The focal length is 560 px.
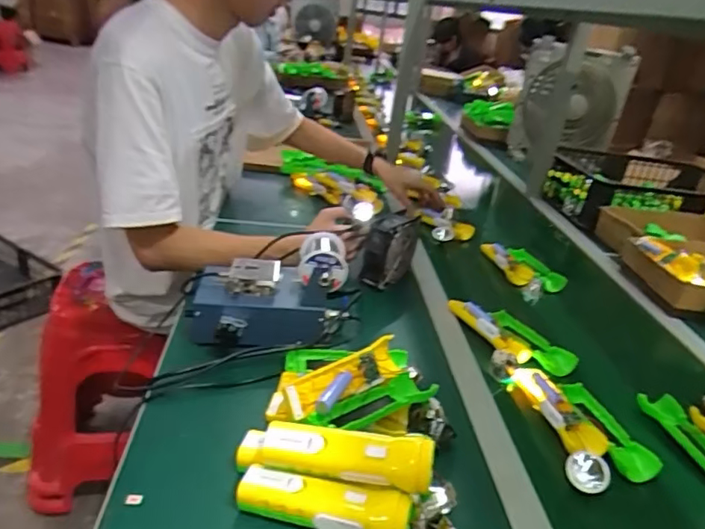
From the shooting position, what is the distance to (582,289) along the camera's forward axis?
131.7cm

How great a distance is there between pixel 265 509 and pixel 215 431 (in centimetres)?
15.1

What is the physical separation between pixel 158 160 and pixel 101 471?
2.737 ft

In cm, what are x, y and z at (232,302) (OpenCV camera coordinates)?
(-16.3, 5.3, 76.7)

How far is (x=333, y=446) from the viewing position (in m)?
0.535

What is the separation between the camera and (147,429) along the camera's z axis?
2.149ft

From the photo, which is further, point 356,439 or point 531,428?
point 531,428

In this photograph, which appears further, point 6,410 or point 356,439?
point 6,410

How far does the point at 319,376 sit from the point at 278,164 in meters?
1.059

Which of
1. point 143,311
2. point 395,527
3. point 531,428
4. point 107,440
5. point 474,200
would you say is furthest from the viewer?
point 474,200

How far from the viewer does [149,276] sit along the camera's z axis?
3.493 ft

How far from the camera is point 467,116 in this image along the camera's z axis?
255.3 cm

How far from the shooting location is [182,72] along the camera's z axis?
40.56 inches

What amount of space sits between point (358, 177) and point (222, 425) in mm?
902

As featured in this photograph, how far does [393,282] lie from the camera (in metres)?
1.009

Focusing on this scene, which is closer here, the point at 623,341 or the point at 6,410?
the point at 623,341

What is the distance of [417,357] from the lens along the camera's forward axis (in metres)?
0.853

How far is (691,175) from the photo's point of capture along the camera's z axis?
6.112ft

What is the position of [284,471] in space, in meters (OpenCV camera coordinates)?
(-0.066, 0.203, 0.550)

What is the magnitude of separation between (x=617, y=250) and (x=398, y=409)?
2.964 ft

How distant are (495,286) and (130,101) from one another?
82.1 cm

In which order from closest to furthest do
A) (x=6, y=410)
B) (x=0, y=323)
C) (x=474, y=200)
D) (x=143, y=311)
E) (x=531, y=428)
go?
(x=531, y=428), (x=143, y=311), (x=6, y=410), (x=0, y=323), (x=474, y=200)

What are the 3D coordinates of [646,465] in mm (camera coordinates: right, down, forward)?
(351, 240, 654)
